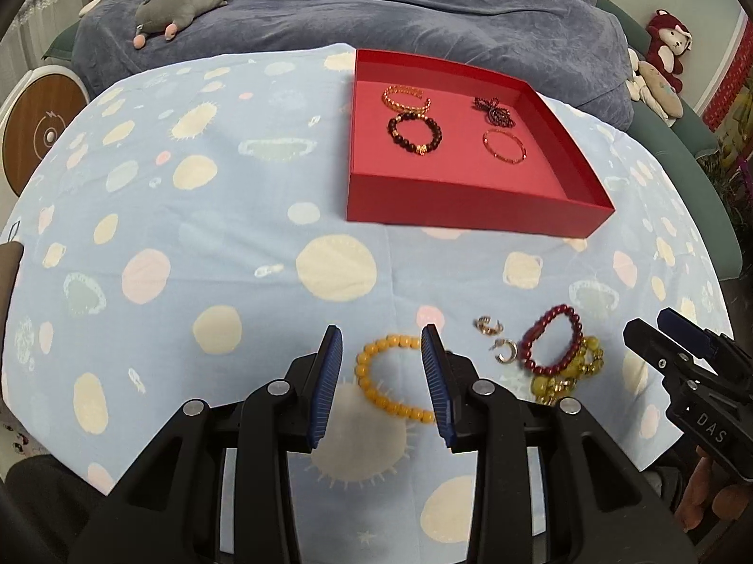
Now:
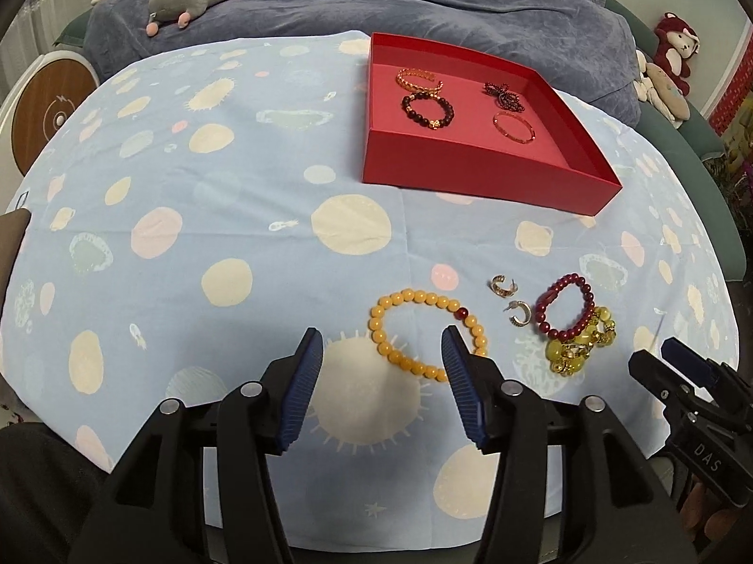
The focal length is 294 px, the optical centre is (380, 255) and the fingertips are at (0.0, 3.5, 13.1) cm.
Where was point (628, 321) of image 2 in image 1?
[617, 347]
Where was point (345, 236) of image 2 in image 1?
[330, 281]
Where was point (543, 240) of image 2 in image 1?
[532, 271]
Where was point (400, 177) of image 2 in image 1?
[386, 213]
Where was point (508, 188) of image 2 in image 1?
[497, 219]
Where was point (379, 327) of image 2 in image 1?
[365, 373]
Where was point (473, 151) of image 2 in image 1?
[459, 188]
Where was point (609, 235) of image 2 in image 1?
[601, 258]
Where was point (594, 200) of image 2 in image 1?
[586, 223]
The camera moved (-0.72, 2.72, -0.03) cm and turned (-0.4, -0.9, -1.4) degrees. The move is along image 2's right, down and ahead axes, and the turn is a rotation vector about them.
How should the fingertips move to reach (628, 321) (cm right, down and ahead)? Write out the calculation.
Same point in image 1: (617, 347)
Lens distortion: too large to triangulate
Depth by eye ≈ 18.8 cm
Right of the camera ≈ 22.2 cm
Down from the camera ≈ 5.9 cm
Offset = (right, down, depth) - fingertips = (22.2, 5.9, 18.8) - (0.0, 3.5, 13.1) = (22.2, 2.4, 5.7) cm
Between the fingers? no
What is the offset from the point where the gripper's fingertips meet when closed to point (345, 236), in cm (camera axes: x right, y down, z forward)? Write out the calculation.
Same point in image 1: (330, 281)
Lens distortion: small
Corrected for the turn = (330, 281) rotated by (0.4, 0.9, 1.4) degrees = (334, 278)
Parallax in y = 278 - 236 = 42 px
Pixels from centre = 278 - 255 = 23 px
Depth = (focal length · move down - pixels from centre · move ahead) / parallax = (294 · 2.72 - 23 · (-0.03)) / 42 = (799.68 - (-0.69)) / 42 = 800.37 / 42 = 19.1 cm
Right of the camera = (x - centre x) · depth / focal length = (345 - 380) · 19.1 / 294 = -2.3 cm
Down from the camera = (y - centre y) · depth / focal length = (236 - 255) · 19.1 / 294 = -1.2 cm
Offset = (right, down, depth) - fingertips = (-2.3, -1.2, 19.1) - (0.0, 3.5, 13.1) = (-2.3, -4.7, 6.0) cm
Between the fingers? no
